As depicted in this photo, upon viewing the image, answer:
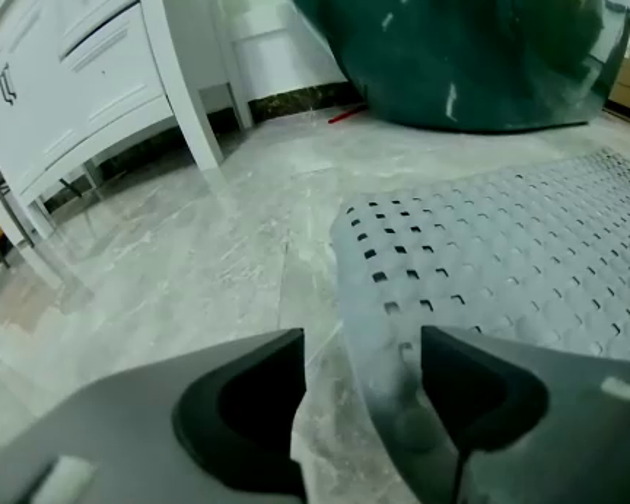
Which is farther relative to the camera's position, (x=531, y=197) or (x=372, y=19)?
(x=372, y=19)

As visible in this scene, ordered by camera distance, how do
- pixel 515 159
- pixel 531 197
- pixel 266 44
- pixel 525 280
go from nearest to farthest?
1. pixel 525 280
2. pixel 531 197
3. pixel 515 159
4. pixel 266 44

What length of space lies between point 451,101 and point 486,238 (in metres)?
0.329

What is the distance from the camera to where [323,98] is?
0.743 meters

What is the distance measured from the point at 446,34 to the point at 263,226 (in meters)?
0.430

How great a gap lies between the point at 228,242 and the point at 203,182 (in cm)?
25.9

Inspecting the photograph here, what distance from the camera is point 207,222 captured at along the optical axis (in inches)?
12.64

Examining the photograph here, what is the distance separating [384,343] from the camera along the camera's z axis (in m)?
0.141

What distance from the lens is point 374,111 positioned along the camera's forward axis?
48.9 centimetres

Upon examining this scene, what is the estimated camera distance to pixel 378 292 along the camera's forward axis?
16.8 centimetres

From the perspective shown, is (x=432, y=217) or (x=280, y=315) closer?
(x=280, y=315)

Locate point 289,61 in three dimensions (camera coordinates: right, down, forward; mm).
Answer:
(-128, -695, 649)

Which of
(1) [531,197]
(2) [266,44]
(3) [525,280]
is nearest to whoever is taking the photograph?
(3) [525,280]

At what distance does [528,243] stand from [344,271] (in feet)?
0.589

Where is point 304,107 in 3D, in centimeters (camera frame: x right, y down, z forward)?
(-6.4, -57.3, 77.1)

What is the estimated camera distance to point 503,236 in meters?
0.163

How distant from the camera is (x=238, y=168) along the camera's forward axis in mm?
458

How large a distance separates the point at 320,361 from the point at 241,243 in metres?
0.168

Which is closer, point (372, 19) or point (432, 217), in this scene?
point (432, 217)

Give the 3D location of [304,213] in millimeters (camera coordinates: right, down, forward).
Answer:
(-14, -48, 276)

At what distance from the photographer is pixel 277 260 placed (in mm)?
230

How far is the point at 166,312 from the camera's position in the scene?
21.7cm

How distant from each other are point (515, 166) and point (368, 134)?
1.031 ft
